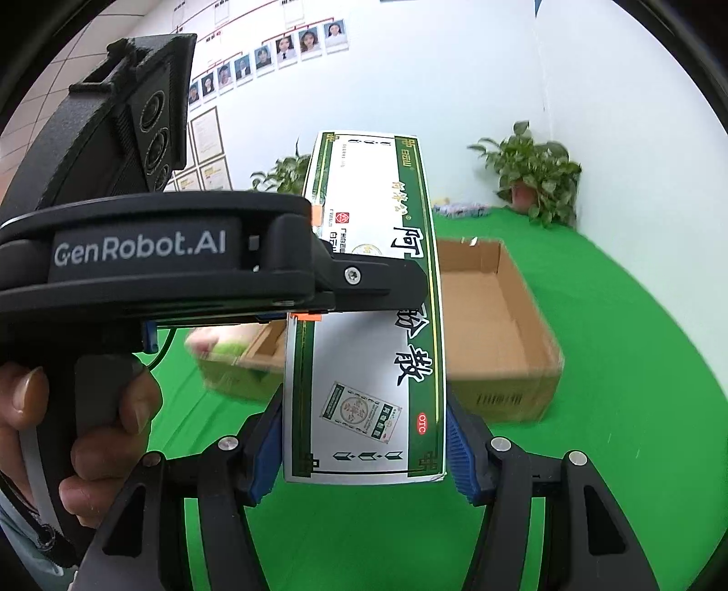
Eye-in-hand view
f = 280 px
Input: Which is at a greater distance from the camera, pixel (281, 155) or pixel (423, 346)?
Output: pixel (281, 155)
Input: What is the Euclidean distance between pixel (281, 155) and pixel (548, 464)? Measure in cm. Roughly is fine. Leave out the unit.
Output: 137
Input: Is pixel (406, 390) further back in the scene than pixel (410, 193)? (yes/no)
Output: No.
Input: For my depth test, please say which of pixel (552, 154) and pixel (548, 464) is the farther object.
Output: pixel (552, 154)
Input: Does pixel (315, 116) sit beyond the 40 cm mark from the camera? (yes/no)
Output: Yes.
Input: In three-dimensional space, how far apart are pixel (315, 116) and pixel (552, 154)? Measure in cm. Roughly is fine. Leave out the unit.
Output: 95
